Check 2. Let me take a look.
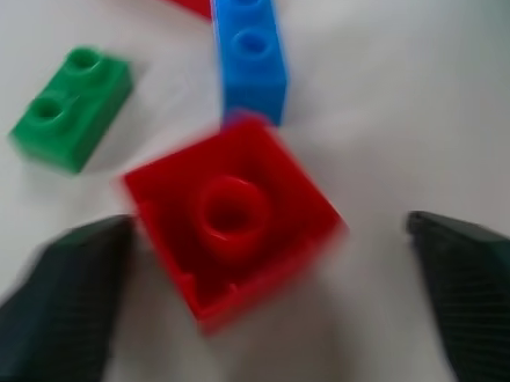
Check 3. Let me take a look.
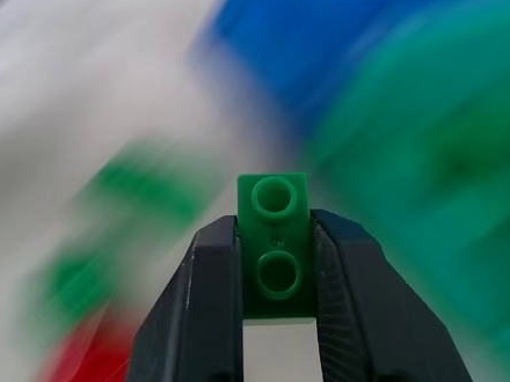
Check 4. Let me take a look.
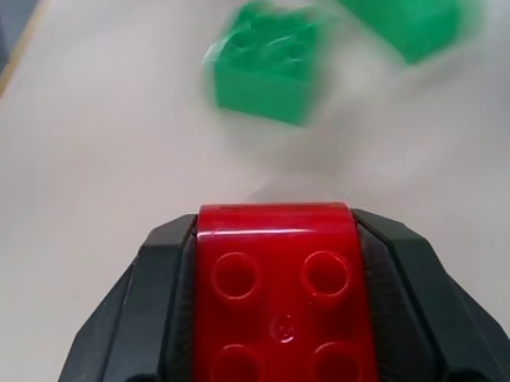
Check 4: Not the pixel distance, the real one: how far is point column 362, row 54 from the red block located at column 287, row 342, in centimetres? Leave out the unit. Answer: 11.9
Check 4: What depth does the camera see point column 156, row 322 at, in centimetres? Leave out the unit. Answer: 6.2
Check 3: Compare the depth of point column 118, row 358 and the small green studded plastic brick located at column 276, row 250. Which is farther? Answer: point column 118, row 358
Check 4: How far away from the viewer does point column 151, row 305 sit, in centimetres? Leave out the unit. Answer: 6.5
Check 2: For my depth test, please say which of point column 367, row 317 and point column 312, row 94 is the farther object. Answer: point column 312, row 94
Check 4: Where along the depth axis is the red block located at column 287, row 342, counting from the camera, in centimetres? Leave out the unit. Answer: 7.6
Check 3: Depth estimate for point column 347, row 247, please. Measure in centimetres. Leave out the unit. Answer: 7.6
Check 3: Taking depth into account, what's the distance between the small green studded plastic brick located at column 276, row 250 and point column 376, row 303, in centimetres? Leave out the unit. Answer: 3.0
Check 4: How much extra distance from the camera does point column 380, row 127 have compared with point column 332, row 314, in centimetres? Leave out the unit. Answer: 6.7
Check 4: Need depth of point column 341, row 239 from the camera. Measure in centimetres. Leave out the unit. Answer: 8.4
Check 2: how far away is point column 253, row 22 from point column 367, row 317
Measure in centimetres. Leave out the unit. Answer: 7.8
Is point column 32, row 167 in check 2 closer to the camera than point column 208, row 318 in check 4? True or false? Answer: False
